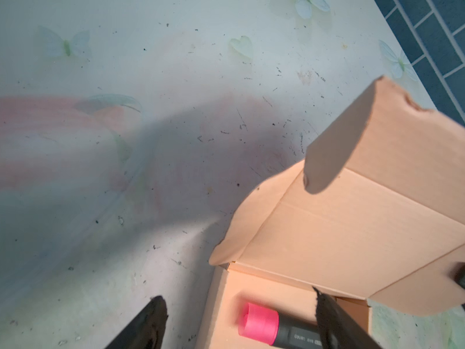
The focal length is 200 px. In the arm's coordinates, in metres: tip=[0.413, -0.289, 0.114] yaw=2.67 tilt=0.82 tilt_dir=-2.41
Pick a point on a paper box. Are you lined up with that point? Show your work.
Paper box: pixel (368, 222)
Spot straight below the gripper: (203, 273)
Gap right in the picture ≈ 0.084 m
Gap up in the picture ≈ 0.035 m
Picture right, in the arm's axes = (cos(yaw), sin(yaw)) = (cos(2.67), sin(2.67)) = (-0.891, 0.454)
Picture up, in the arm's axes = (-sin(yaw), cos(yaw)) = (-0.454, -0.891)
Move = gap right × picture right + gap up × picture up = 0.084 × (-0.891, 0.454) + 0.035 × (-0.454, -0.891) = (-0.091, 0.007) m
Goal = tip + move = (0.413, -0.289) + (-0.091, 0.007) = (0.322, -0.282) m
Length of the move = √((-0.091)² + 0.007²) = 0.091 m
Lined up (within 0.02 m)? 0.091 ≥ 0.02, so no
